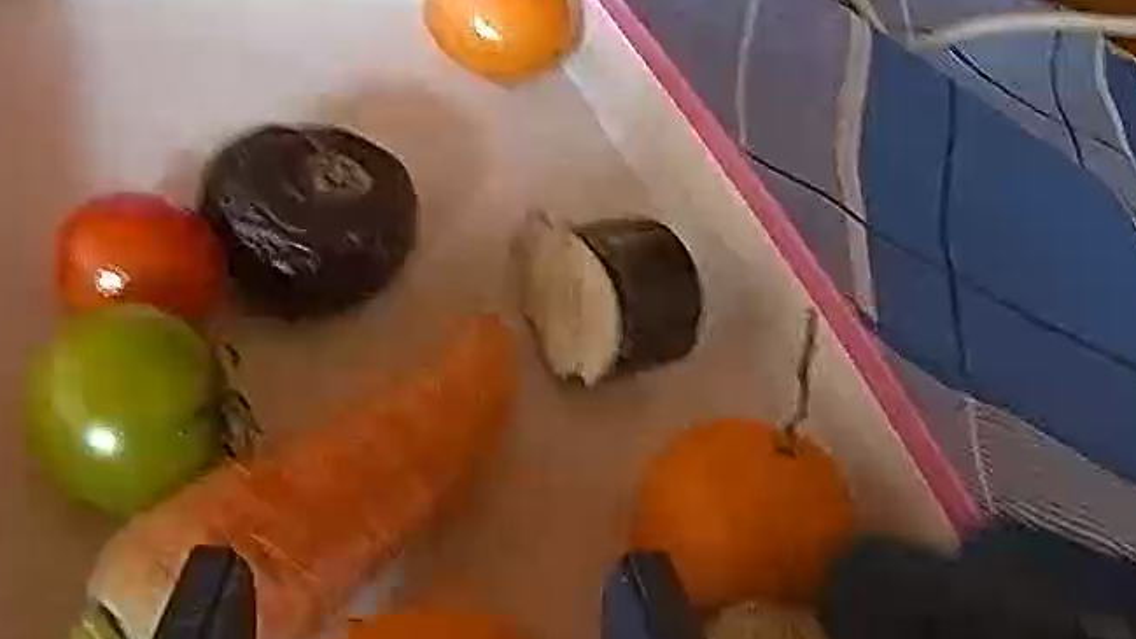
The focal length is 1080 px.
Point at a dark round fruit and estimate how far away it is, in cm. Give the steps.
Position in the image: (312, 214)
Endpoints: (274, 123), (353, 310)
Apparent size = sqrt((353 - 274)^2 + (310 - 123)^2) = 203 px
Actual size ≈ 3.9 cm
Distance from the camera = focal length * actual size / apparent size = 1080 * 3.9 / 203 = 20.7 cm
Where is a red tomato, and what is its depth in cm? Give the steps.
Position in the image: (137, 254)
Endpoints: (55, 247), (221, 261)
Apparent size = sqrt((221 - 55)^2 + (261 - 247)^2) = 167 px
Actual size ≈ 2.9 cm
Distance from the camera = focal length * actual size / apparent size = 1080 * 2.9 / 167 = 18.8 cm
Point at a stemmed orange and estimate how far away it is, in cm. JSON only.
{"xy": [741, 512], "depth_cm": 16.8}
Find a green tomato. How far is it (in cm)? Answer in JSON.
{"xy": [123, 403], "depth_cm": 15.2}
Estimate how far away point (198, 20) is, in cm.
26.1
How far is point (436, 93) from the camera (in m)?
0.266
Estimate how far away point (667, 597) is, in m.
0.105
